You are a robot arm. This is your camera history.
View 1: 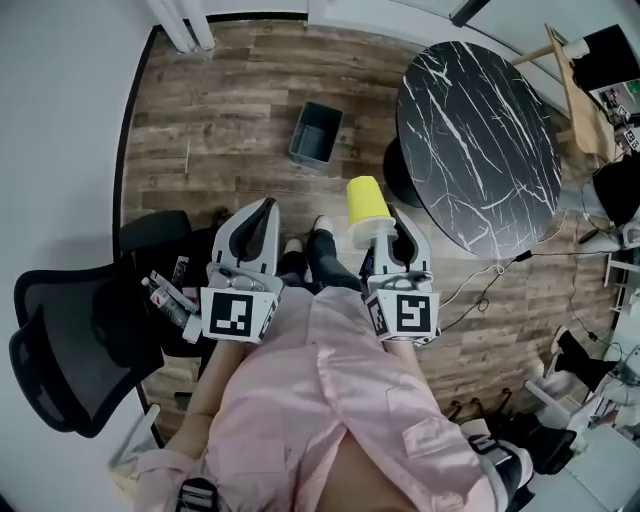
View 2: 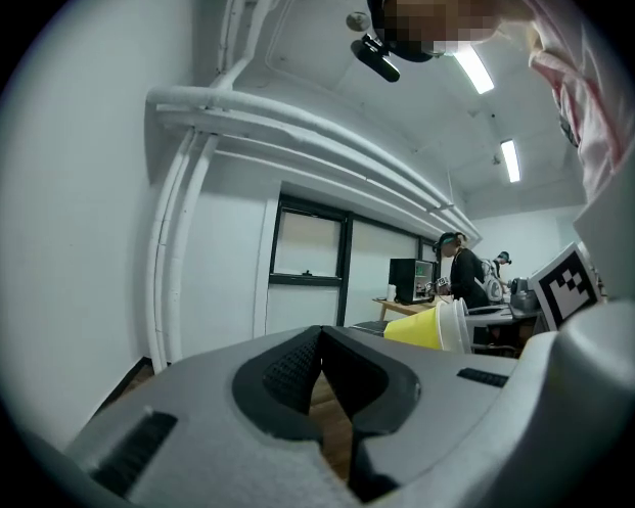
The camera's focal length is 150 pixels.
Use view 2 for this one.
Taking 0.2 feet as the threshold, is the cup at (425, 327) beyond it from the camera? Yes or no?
yes
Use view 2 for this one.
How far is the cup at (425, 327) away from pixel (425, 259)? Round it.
approximately 11 feet
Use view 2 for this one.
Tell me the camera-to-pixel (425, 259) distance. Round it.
approximately 9 feet
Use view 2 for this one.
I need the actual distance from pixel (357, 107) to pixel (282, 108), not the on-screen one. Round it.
approximately 5 feet
